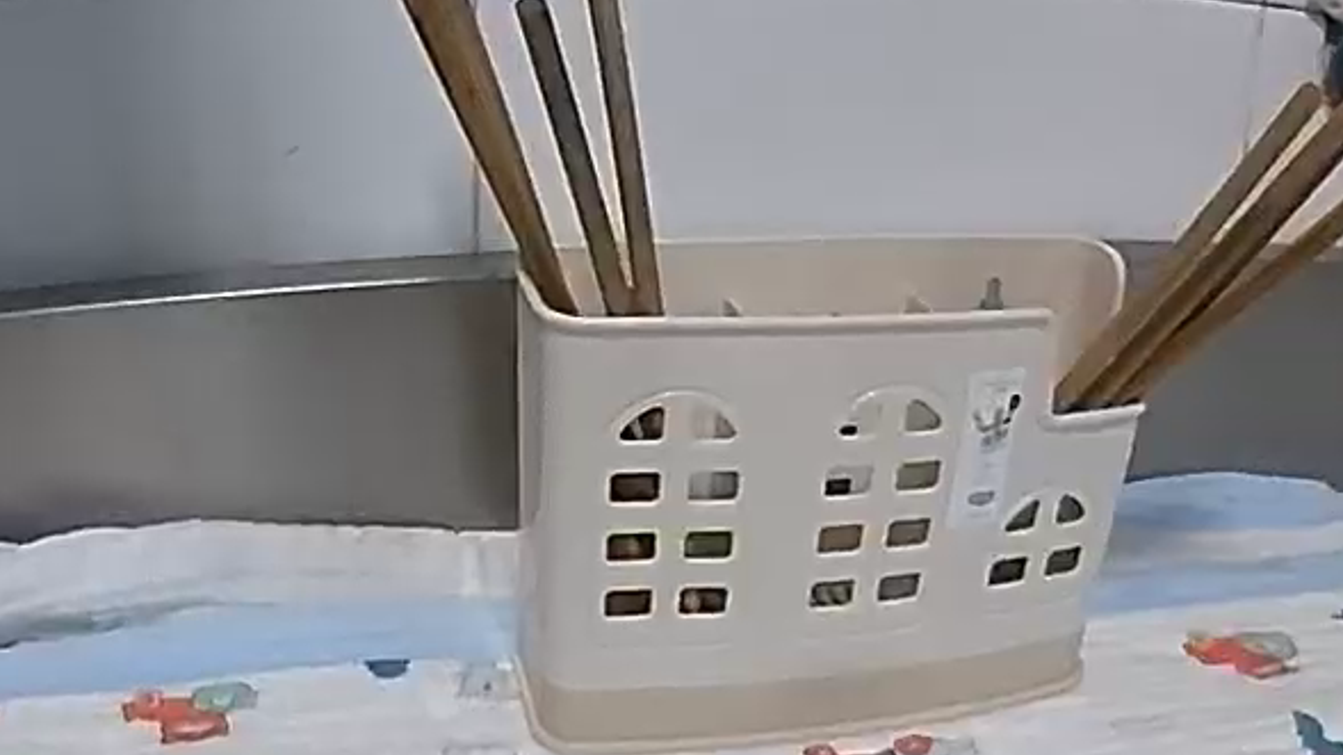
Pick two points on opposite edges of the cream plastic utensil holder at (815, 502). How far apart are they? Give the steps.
True size: about 15.4 cm
Opposite edges: (825, 243), (832, 733)
Size in pixels = sqrt((832 - 825)^2 + (733 - 243)^2) = 490 px
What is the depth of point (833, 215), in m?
0.519
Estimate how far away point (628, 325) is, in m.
0.358
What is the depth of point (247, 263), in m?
0.487
